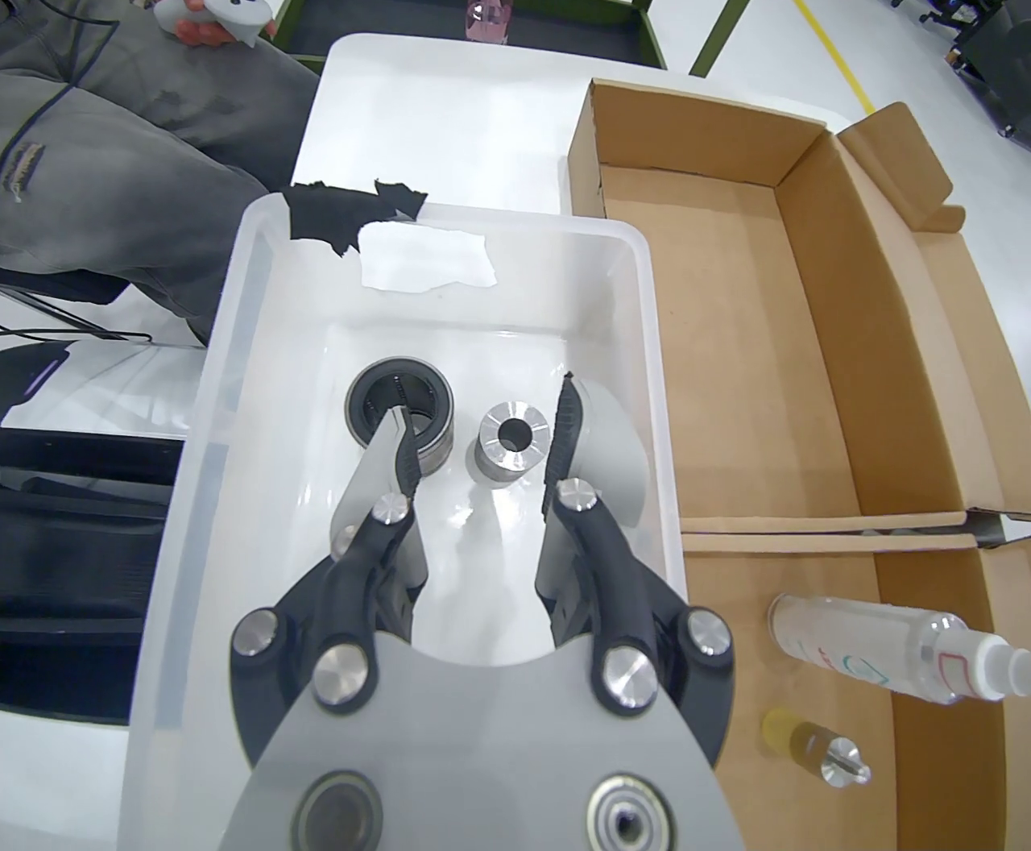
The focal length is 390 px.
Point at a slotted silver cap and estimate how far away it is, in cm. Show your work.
Position in the image: (814, 751)
Edges: (762, 721), (870, 778)
Size in pixels = sqrt((870 - 762)^2 + (778 - 721)^2) = 122 px
Physical size ≈ 5.9 cm
Distance from the camera = focal length * physical size / size in pixels = 390 * 5.9 / 122 = 18.9 cm
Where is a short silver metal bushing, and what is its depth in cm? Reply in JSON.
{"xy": [511, 437], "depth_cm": 21.7}
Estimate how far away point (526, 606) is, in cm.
23.0
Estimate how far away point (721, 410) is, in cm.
27.9
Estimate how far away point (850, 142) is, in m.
0.303
